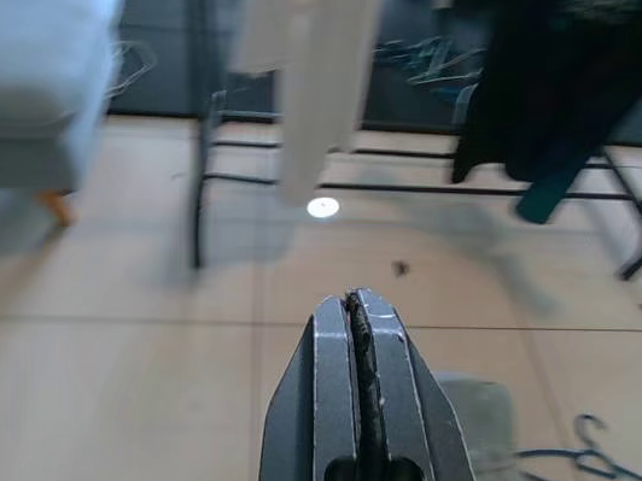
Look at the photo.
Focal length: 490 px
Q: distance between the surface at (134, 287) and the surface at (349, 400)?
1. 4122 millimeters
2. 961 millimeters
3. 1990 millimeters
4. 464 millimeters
2
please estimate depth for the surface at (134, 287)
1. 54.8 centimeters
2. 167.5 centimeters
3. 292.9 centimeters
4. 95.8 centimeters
4
